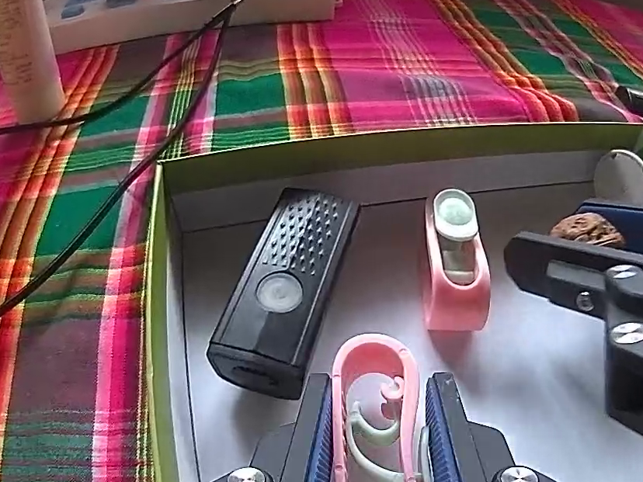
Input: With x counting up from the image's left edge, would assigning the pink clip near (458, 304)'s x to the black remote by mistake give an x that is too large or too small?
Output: too large
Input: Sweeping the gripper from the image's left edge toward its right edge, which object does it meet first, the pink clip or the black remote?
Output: the black remote
